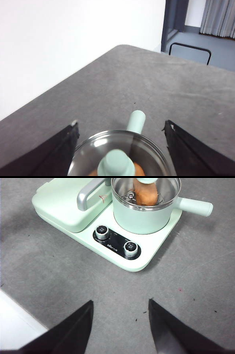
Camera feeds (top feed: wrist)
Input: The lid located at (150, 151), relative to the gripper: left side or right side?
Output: right
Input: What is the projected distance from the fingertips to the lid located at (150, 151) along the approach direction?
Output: 4.7 in
